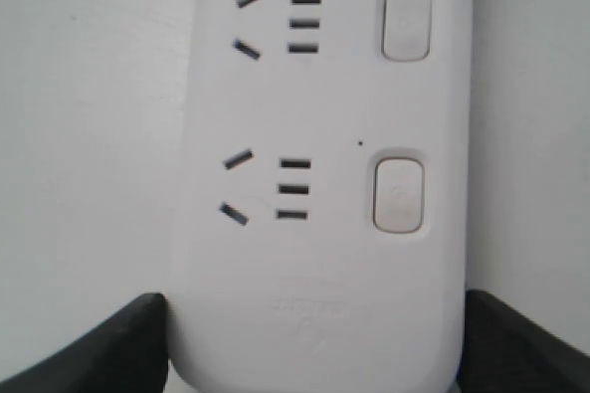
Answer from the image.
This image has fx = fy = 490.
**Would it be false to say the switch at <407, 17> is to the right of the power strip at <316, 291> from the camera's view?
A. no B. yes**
A. no

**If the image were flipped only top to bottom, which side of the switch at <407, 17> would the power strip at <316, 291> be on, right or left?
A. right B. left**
B. left

